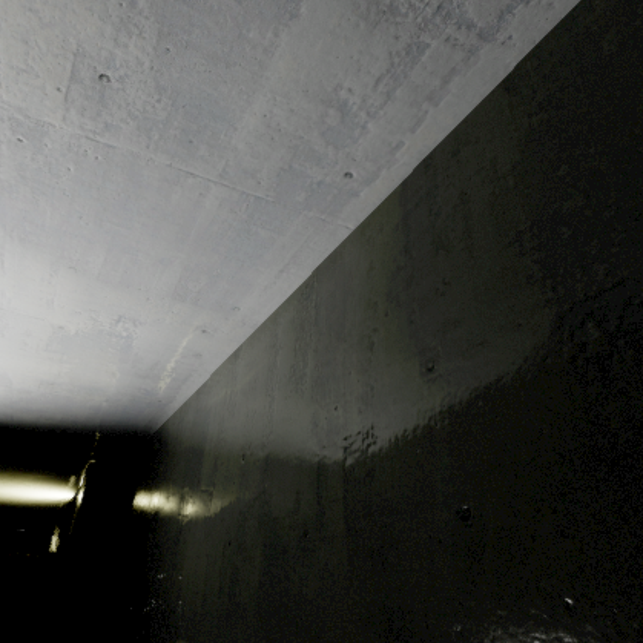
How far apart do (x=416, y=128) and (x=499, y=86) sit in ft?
1.16

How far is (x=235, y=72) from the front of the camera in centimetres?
174

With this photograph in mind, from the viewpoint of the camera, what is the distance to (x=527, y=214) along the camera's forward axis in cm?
146

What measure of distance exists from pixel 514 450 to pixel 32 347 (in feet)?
13.2

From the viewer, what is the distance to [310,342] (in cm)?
270

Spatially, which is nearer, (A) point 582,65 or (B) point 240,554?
(A) point 582,65

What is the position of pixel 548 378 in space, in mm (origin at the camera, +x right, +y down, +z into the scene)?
(592, 144, 1280)

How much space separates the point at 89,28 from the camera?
5.24ft

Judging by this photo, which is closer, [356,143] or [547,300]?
[547,300]

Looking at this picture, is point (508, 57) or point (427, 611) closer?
point (427, 611)

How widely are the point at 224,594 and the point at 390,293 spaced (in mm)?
2119

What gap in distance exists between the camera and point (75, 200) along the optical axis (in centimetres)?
241

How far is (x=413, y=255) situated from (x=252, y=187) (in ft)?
2.80

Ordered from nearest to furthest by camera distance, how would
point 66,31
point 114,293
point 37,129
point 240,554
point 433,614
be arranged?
point 433,614
point 66,31
point 37,129
point 240,554
point 114,293

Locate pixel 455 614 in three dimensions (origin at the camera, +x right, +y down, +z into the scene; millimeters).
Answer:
(369, 802, 1408)

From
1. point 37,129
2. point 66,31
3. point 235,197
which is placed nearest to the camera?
point 66,31

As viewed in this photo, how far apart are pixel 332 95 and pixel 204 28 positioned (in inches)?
19.8

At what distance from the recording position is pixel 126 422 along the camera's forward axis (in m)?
6.24

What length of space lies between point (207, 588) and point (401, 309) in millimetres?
2426

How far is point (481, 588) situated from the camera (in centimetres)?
135

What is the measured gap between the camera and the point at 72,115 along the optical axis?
193 cm

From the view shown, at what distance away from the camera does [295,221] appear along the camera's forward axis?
252 cm

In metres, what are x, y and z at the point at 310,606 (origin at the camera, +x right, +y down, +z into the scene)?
(-0.04, 1.16, 2.10)
